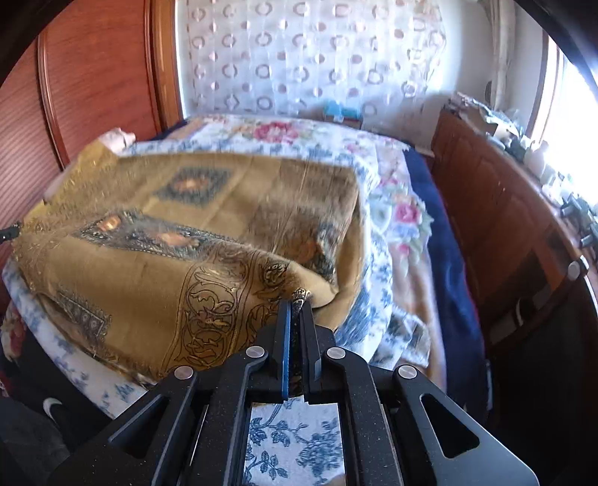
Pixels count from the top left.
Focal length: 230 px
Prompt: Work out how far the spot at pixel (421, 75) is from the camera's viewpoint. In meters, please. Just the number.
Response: 1.267

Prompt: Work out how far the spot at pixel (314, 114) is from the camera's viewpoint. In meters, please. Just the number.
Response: 1.798

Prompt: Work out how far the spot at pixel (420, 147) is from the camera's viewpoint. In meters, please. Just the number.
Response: 1.748

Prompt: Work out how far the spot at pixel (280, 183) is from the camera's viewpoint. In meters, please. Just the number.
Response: 0.300

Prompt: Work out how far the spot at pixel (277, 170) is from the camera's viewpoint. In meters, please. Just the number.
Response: 0.322

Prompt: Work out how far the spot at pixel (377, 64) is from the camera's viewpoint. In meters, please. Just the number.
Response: 1.327

